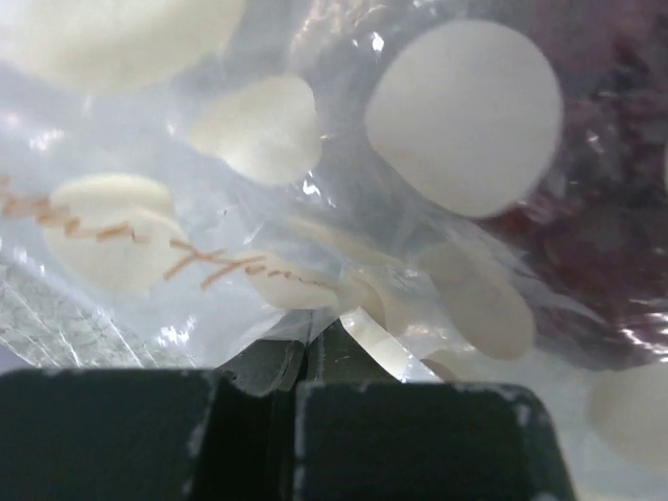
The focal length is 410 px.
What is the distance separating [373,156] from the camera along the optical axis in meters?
0.139

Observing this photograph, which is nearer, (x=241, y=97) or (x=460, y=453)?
(x=460, y=453)

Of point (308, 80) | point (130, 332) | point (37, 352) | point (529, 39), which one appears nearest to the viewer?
point (529, 39)

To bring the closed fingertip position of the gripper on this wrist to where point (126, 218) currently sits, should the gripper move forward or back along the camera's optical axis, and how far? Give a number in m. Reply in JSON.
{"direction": "forward", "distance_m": 0.026}

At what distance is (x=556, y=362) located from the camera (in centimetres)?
19.0

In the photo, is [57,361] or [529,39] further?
[57,361]

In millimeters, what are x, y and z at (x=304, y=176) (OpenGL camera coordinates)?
(-10, 28, -149)

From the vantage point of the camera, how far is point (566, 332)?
0.176 meters

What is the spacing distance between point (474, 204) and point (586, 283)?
5.7 cm

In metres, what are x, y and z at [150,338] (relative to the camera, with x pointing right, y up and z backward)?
(-0.102, -0.048, -0.228)

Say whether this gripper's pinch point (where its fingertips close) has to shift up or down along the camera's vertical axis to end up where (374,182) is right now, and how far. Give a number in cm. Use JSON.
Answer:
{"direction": "up", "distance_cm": 4.3}

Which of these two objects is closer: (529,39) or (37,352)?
(529,39)

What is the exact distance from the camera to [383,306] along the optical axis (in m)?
0.179

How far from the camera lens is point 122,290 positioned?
0.657ft

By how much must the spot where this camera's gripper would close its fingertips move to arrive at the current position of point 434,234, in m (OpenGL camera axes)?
(0.045, 0.025, -0.007)

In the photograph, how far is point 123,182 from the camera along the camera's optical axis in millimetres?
166

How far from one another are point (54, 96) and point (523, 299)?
19.8cm

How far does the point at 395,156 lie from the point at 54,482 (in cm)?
12.6

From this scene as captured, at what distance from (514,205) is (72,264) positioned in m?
0.197

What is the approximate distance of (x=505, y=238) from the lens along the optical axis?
0.491ft

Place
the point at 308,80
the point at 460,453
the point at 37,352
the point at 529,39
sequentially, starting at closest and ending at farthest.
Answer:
the point at 460,453
the point at 529,39
the point at 308,80
the point at 37,352

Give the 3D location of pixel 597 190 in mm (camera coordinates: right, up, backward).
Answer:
(87, 21, -133)

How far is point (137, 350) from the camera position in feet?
0.781

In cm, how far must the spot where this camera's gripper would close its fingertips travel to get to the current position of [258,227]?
4.0

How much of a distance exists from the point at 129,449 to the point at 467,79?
12.1cm

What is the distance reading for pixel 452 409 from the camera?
32 millimetres

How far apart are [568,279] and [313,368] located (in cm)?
12.1
